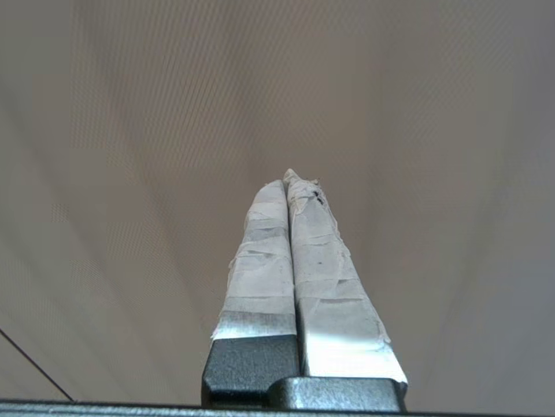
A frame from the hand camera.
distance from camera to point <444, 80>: 0.164 metres
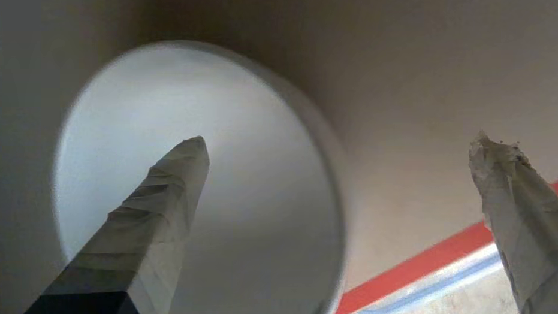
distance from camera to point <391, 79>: 0.159 metres
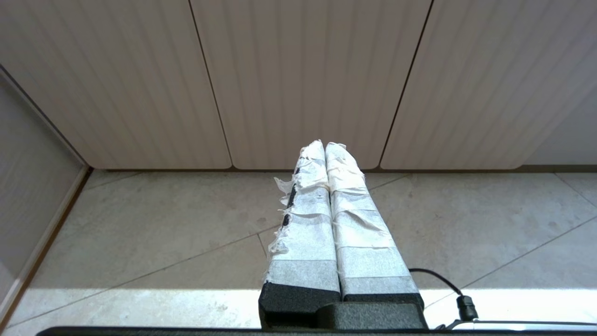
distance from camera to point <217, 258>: 0.783 metres
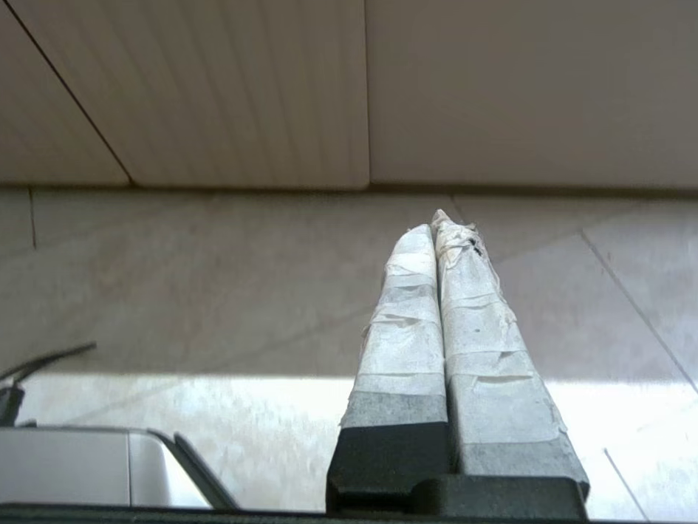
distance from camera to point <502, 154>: 0.779 metres
